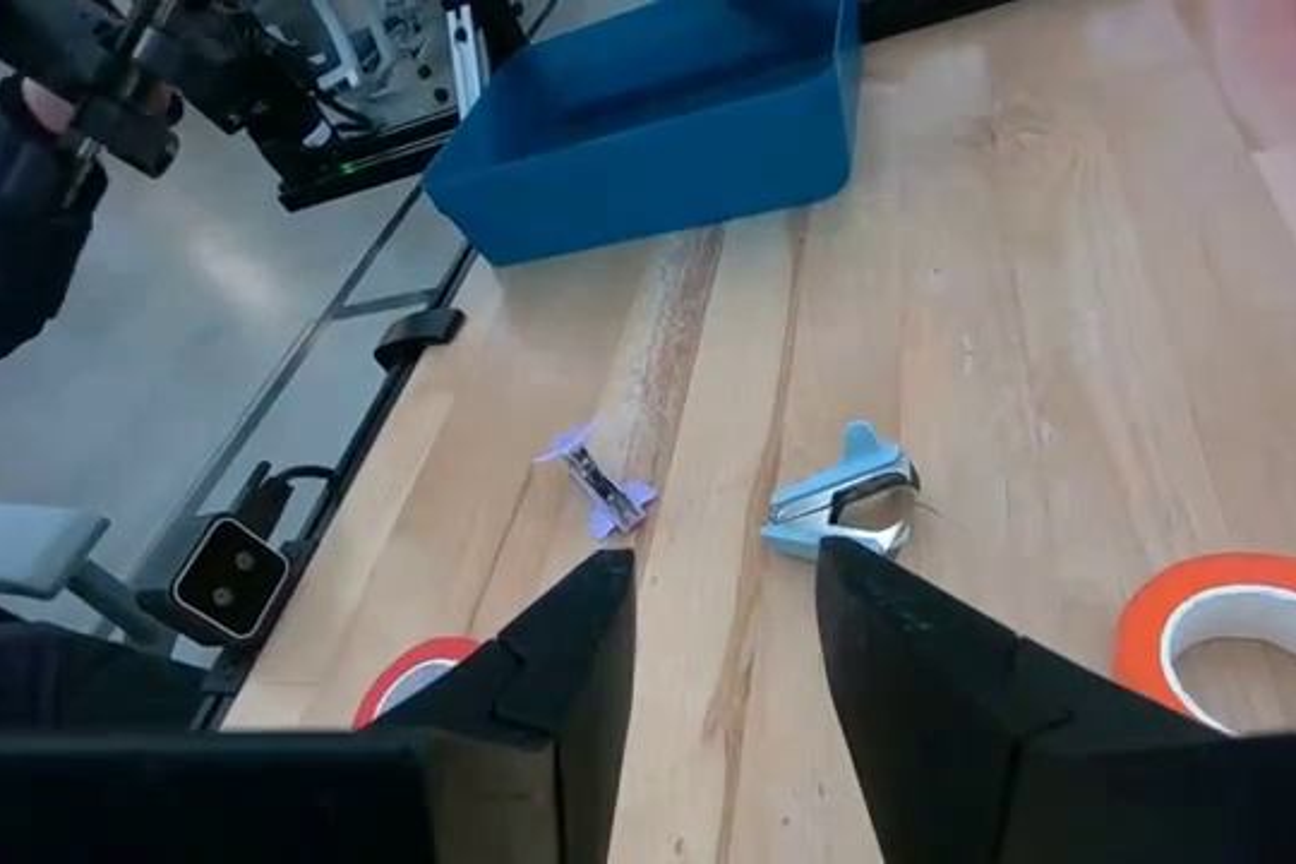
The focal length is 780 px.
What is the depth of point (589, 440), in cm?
36.0
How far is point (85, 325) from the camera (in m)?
3.250
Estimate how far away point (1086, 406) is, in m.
0.270
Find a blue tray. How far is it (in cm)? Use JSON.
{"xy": [670, 152], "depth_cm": 40.8}
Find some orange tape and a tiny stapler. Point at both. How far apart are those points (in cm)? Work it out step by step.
Orange tape: pixel (1266, 598), depth ≈ 19.0 cm
Tiny stapler: pixel (877, 469), depth ≈ 25.6 cm
Offset across the image ≈ 8.3 cm
Depth offset = 25.6 - 19.0 = 6.6 cm
Distance = √(offset across the image² + depth offset²) = √(8.3² + 6.6²) = 10.6 cm
